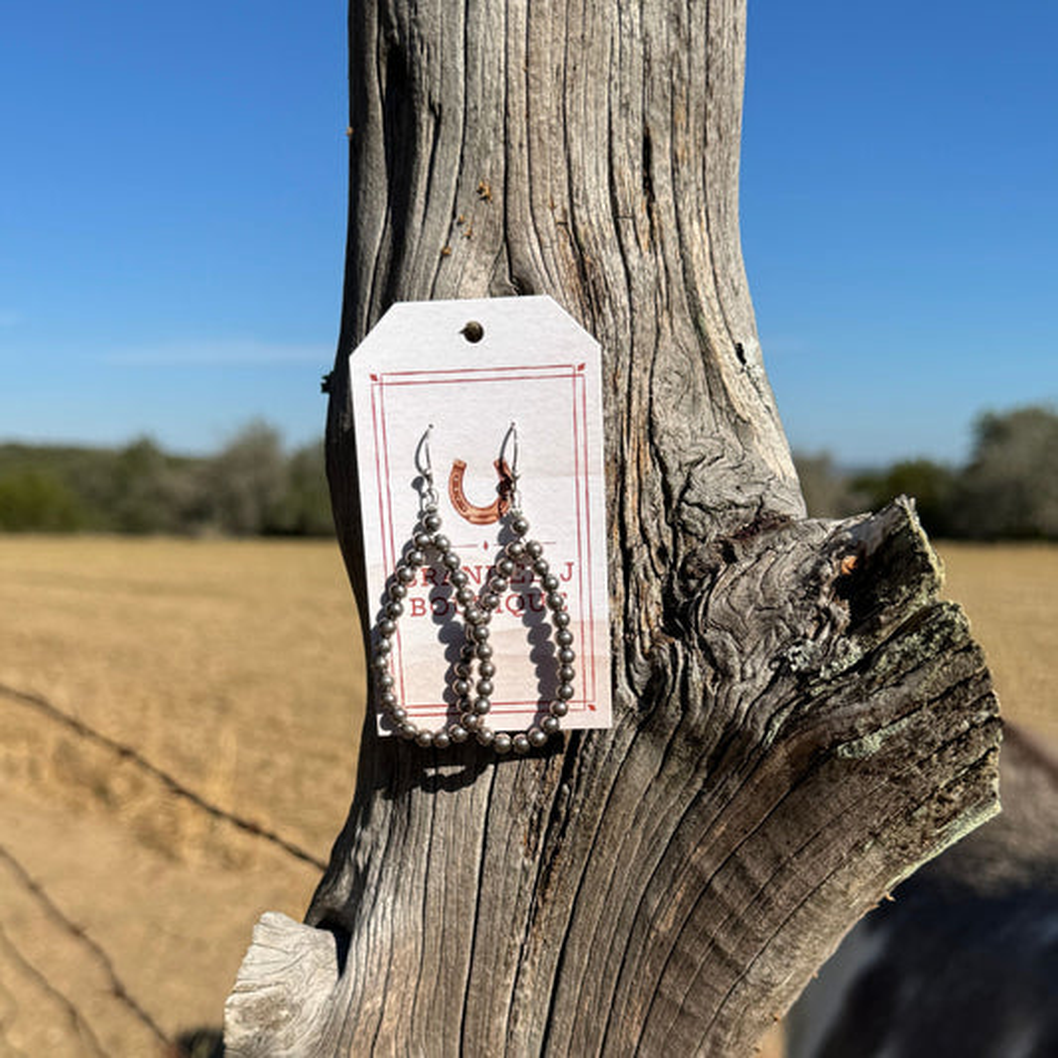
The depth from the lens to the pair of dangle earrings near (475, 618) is 11.8 in.
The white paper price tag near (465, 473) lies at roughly 11.9 in from the camera.
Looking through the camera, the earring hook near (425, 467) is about 11.8 in away.
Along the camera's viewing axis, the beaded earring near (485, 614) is 11.8 in out.
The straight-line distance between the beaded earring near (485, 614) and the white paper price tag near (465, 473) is 1.2 in.
